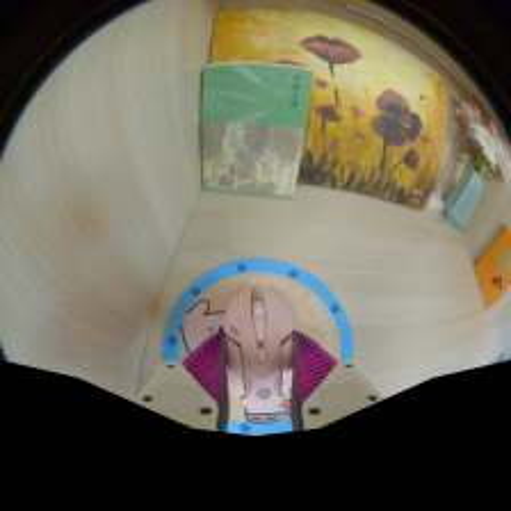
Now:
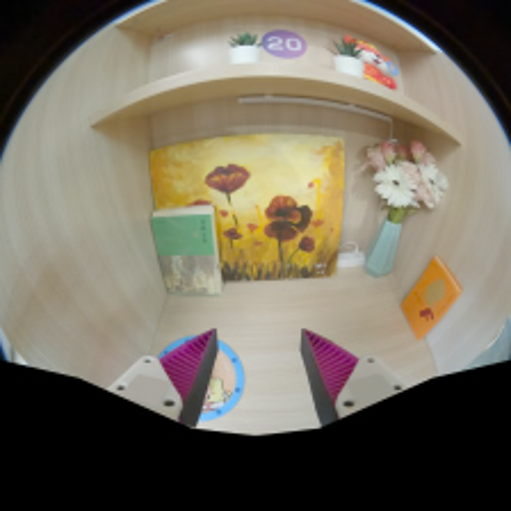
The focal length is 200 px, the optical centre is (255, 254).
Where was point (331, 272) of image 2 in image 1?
[423, 205]
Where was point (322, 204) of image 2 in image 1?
[430, 122]
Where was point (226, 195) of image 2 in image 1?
[329, 64]
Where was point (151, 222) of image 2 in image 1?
[203, 75]
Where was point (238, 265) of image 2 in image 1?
[325, 160]
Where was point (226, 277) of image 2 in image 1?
[303, 175]
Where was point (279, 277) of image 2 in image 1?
[372, 192]
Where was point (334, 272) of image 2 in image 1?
[425, 206]
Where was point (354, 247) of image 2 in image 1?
[438, 188]
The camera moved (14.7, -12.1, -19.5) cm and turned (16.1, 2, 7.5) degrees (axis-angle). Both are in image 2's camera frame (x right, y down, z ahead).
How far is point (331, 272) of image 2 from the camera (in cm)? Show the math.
Match in image 1: (423, 205)
Lens distortion: too large to triangulate
Depth ≈ 56.4 cm
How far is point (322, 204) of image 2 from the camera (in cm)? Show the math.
Match in image 1: (430, 122)
Lens distortion: too large to triangulate
Depth ≈ 47.3 cm
